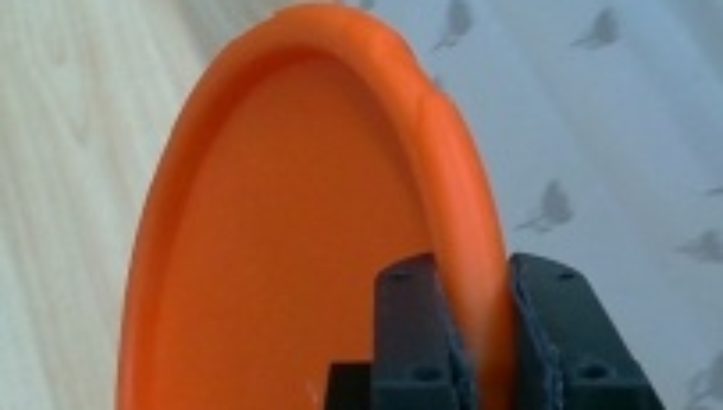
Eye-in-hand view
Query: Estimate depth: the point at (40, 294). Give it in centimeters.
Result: The depth is 32.8 cm.
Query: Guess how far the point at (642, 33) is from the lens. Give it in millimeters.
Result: It's about 245 mm away.
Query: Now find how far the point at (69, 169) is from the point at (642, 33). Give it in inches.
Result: It's about 10.0 in.
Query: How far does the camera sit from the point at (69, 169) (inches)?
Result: The depth is 14.3 in.
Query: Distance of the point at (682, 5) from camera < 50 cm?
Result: Yes.
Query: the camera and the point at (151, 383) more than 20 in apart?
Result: No.
